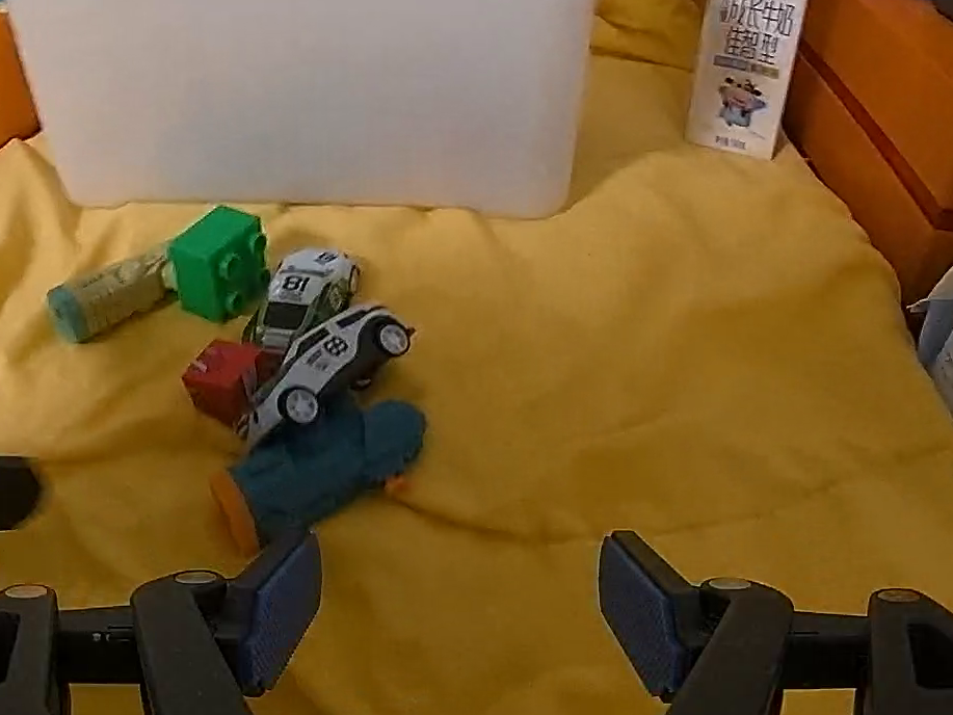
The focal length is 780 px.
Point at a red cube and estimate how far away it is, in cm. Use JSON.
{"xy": [222, 379], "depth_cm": 22.1}
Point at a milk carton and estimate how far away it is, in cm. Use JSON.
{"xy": [752, 42], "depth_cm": 33.9}
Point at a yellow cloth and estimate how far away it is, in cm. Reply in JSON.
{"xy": [680, 343], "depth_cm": 25.1}
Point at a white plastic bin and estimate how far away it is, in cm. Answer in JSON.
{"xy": [306, 31], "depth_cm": 26.4}
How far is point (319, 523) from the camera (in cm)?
20.2
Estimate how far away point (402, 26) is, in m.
0.262
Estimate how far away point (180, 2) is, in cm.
25.6
